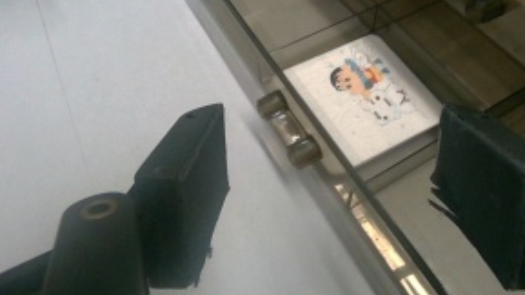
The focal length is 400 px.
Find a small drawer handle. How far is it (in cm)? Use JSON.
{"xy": [304, 152], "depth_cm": 14.9}
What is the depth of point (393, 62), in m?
0.196
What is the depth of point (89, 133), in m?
0.172
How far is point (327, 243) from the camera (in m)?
0.146
